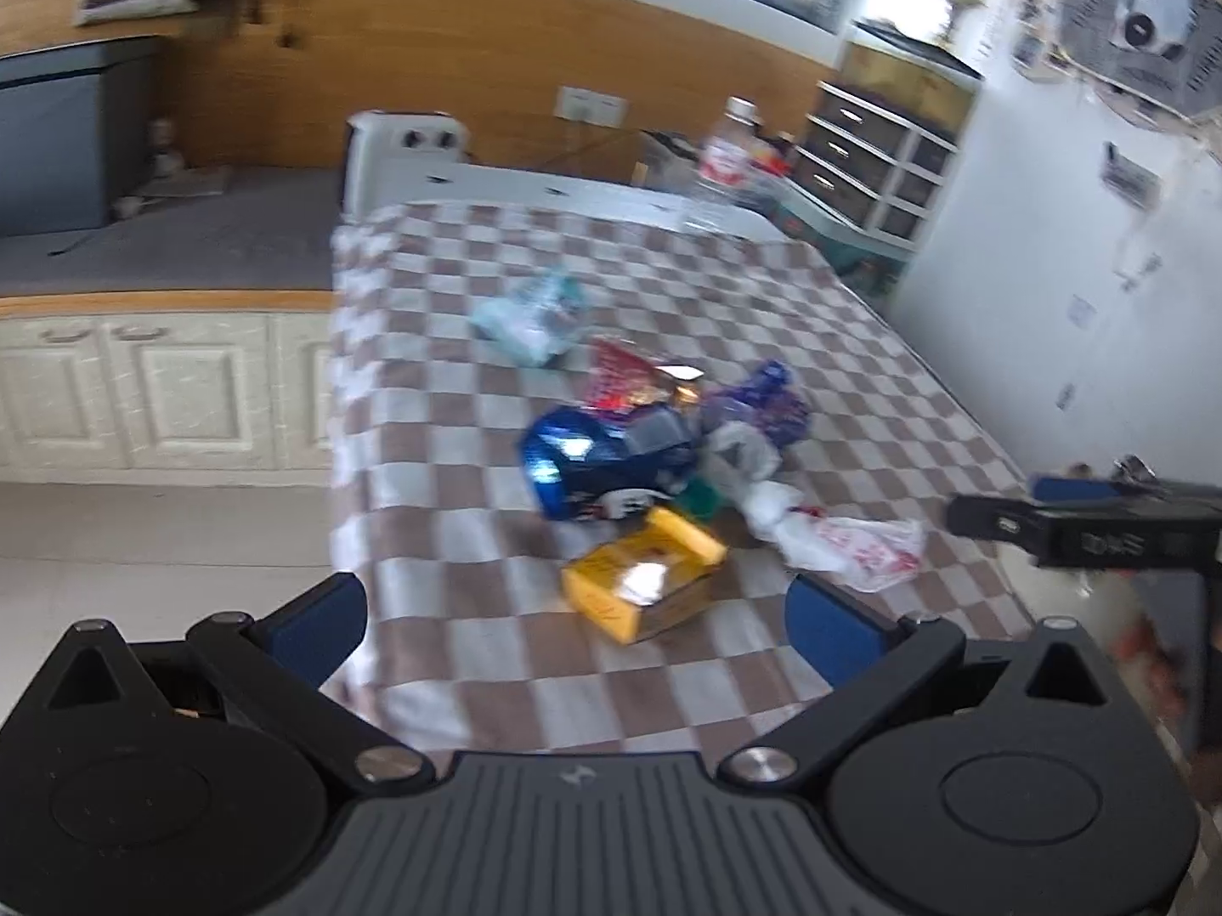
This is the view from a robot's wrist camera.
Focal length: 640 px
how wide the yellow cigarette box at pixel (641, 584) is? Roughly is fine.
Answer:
6 centimeters
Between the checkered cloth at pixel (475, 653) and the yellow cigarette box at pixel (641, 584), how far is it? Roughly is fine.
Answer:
9 centimeters
